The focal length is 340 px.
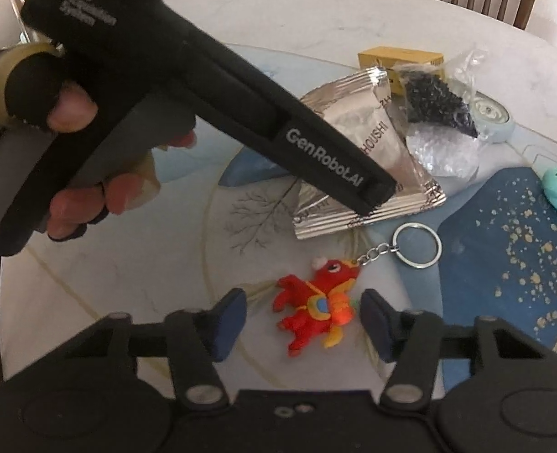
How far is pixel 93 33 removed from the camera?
71mm

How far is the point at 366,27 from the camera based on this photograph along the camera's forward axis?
34.3cm

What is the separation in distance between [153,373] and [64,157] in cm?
11.1

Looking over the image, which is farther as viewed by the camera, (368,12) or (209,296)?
(368,12)

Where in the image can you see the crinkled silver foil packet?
(358, 143)

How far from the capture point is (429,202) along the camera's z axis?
191mm

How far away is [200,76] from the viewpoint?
0.086 metres

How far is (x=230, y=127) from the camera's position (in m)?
0.094

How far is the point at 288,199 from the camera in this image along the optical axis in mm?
207

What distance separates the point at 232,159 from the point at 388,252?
0.122m

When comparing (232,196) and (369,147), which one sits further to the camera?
(232,196)

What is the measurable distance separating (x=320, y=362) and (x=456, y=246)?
10.2 centimetres

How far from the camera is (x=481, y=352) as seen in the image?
0.067 m

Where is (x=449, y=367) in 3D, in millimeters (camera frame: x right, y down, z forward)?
(81, 69, 138)

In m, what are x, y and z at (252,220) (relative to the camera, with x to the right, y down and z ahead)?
(-0.015, -0.004, 0.201)

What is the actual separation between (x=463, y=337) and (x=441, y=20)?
450 mm

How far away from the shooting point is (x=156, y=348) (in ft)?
0.279

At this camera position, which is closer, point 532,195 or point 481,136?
point 532,195
